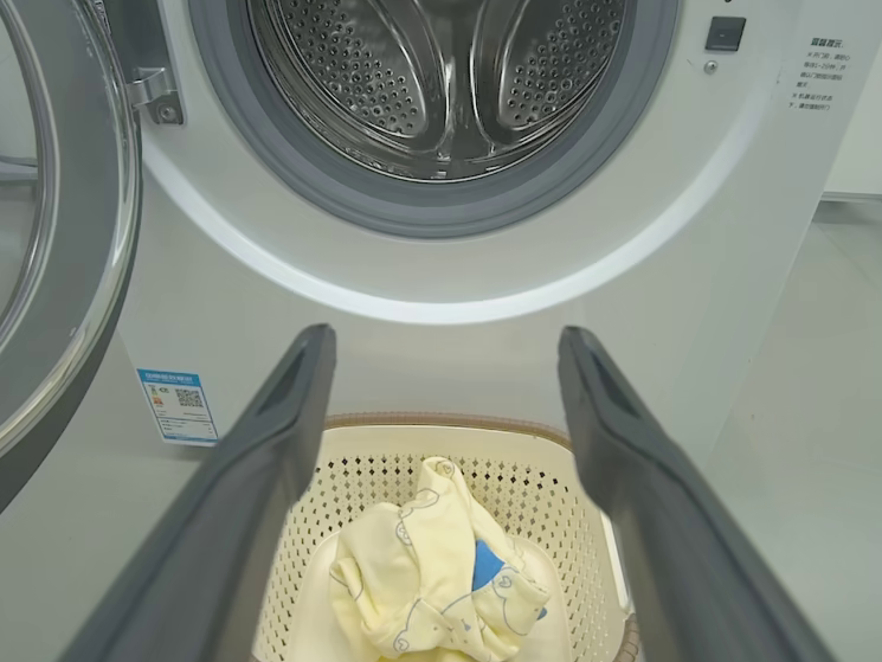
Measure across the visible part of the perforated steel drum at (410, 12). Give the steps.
Physical span ≈ 25.2 cm
Edges: (251, 12), (624, 14)
Span in the image = √((624 - 251)² + (14 - 12)²) = 373 px
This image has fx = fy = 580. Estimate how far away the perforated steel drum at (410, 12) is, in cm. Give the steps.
Distance = focal length · physical span / span in the image = 580 · 25.2 / 373 = 39.2 cm
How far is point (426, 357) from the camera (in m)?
0.522
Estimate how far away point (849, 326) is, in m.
0.863
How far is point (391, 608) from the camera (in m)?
0.419
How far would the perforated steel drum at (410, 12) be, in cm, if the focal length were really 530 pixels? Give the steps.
Distance = focal length · physical span / span in the image = 530 · 25.2 / 373 = 35.8 cm
